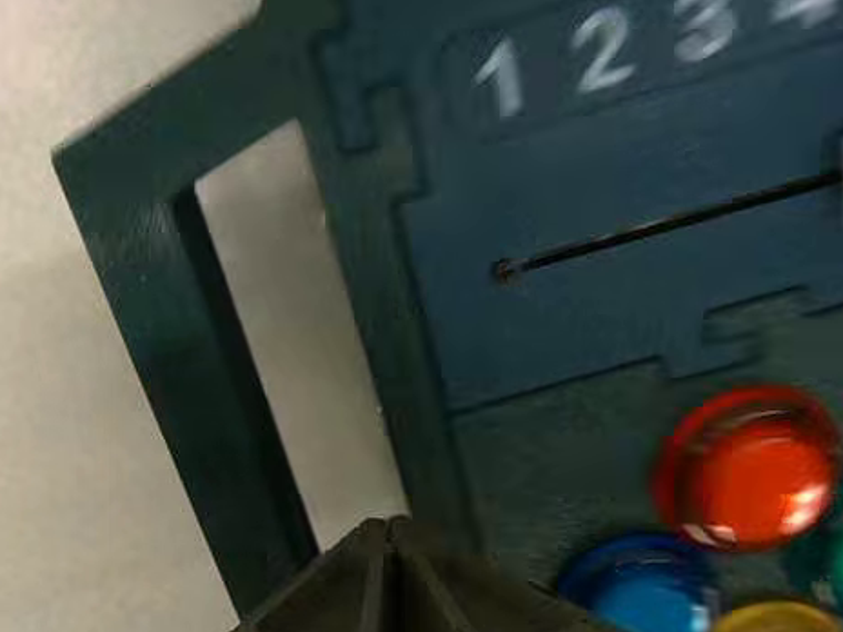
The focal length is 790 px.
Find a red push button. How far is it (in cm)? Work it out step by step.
Pixel: (749, 460)
Edge pixels: (664, 453), (835, 480)
Apparent size = √((835 - 664)² + (480 - 453)²) = 173 px
True size ≈ 2.8 cm
Depth = focal length × true size / apparent size = 790 × 2.8 / 173 = 12.8 cm
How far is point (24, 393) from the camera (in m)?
0.216
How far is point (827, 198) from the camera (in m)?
0.123
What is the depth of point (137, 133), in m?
0.116
